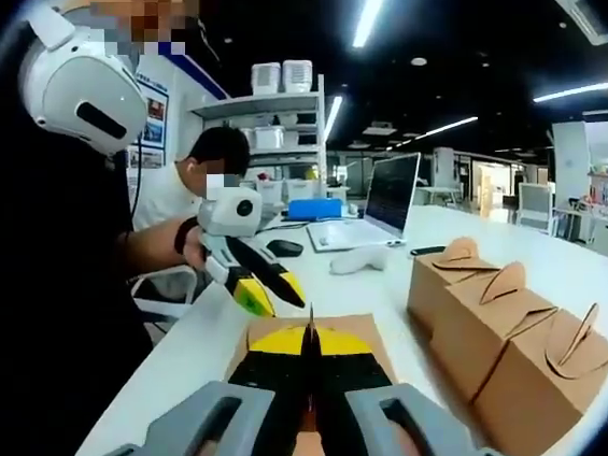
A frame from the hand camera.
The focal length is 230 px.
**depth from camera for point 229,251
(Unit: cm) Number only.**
27.7

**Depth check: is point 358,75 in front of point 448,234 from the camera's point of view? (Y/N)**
N

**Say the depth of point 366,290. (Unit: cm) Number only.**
36.4

